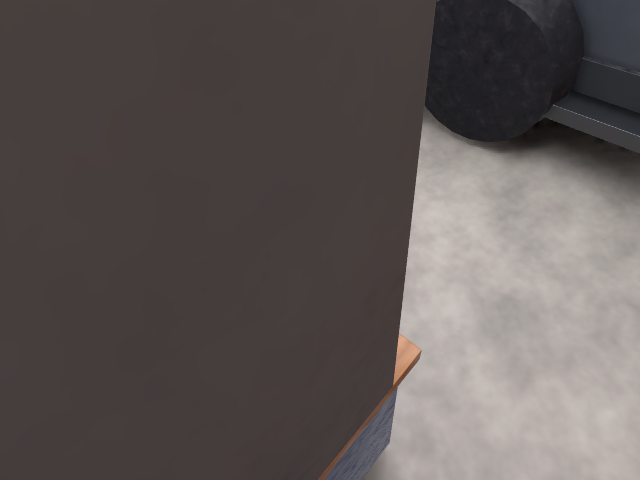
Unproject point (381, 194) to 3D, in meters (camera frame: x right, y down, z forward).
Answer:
(0.032, -0.024, 0.213)

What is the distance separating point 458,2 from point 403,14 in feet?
5.826

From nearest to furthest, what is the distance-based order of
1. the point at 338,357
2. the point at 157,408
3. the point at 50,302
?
1. the point at 50,302
2. the point at 157,408
3. the point at 338,357

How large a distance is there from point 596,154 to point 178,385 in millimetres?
2287

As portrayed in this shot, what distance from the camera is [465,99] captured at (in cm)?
188.9

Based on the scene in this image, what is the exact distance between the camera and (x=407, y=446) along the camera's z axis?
4.341 ft

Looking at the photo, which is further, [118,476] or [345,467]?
[345,467]

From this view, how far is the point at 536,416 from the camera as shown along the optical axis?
1.330 m

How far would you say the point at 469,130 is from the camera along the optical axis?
1.991 metres

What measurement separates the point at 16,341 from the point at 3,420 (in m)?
0.028

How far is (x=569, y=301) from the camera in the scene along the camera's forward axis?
1.539 m

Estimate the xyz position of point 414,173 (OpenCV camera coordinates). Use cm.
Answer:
(5.4, -3.8, 23.1)

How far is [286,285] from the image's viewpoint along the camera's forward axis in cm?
18.8

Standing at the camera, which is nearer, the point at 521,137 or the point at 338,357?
the point at 338,357

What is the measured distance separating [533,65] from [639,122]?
0.474 m

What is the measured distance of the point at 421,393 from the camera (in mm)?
1411

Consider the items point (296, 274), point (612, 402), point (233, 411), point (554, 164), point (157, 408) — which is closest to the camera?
point (157, 408)

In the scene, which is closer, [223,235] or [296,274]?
[223,235]

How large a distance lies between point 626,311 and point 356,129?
1758 mm

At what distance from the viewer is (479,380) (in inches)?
55.67

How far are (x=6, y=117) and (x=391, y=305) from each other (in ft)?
1.001

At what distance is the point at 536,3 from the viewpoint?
4.878 ft

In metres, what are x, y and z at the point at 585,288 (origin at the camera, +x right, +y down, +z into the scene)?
(1.017, 0.186, 1.561)
